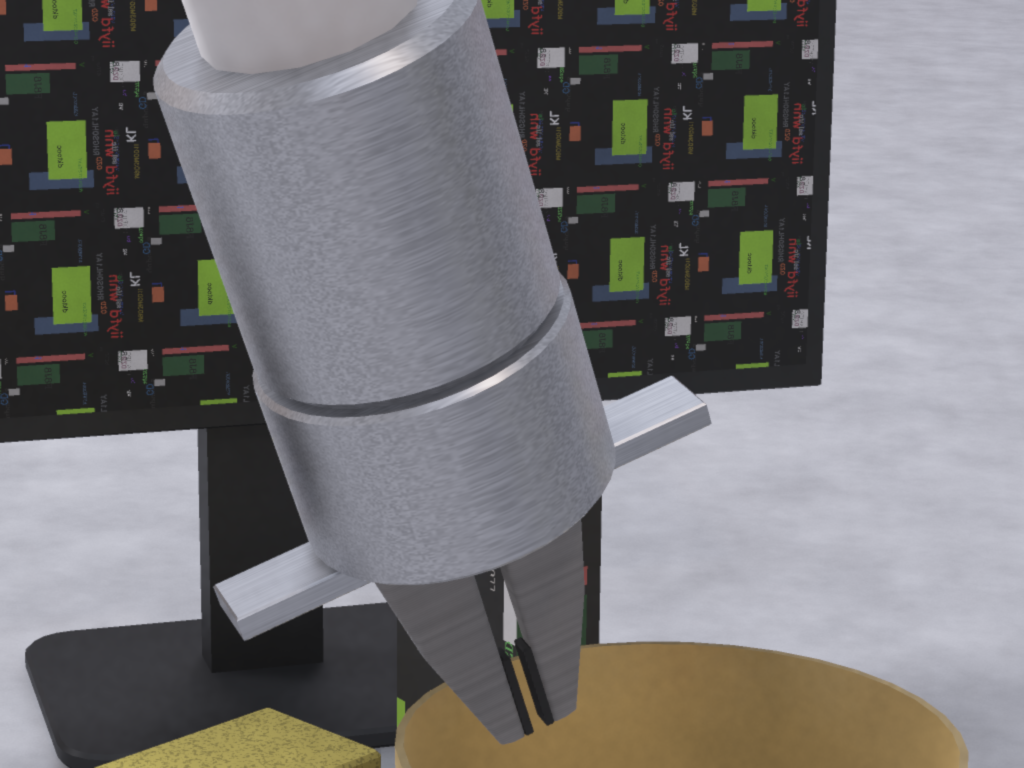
**Question:** From this vantage point, how far off is point (925,607), in metres?
**Answer:** 1.43 m.

**Question:** What's farther from the viewpoint: point (662,670) or point (904,23)?
**Answer:** Point (904,23).

**Question:** Which object lies further away from the lens, point (887,163) or point (198,424)?
**Answer:** Point (887,163).

**Question:** How far off is point (106,701) from whoever took this picture, in metres?
**Answer:** 1.27 m.

**Question:** How far away does point (772,375) sit from the point where this was shot, in metres?
**Answer:** 1.34 m.

